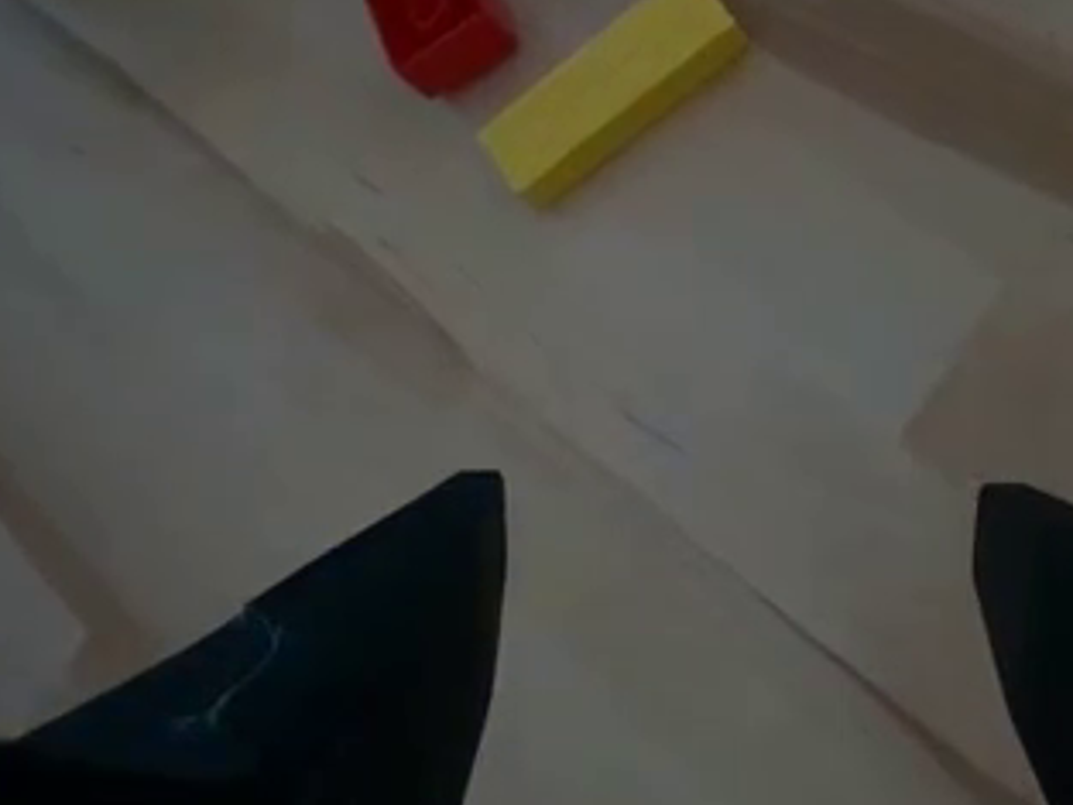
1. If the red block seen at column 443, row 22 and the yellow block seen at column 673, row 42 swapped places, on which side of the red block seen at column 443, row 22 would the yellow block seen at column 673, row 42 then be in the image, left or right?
left
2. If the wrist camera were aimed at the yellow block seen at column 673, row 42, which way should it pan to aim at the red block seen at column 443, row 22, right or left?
left
